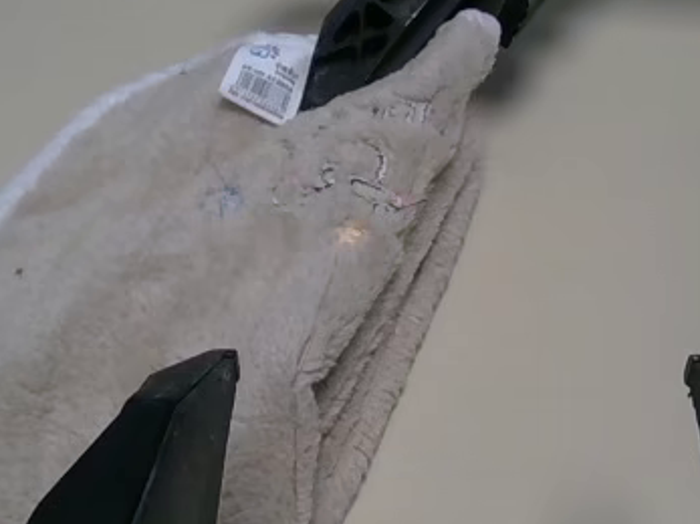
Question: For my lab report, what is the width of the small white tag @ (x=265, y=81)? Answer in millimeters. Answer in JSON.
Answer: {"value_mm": 26}

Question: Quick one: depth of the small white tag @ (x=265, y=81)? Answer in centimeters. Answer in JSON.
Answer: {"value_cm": 25.9}

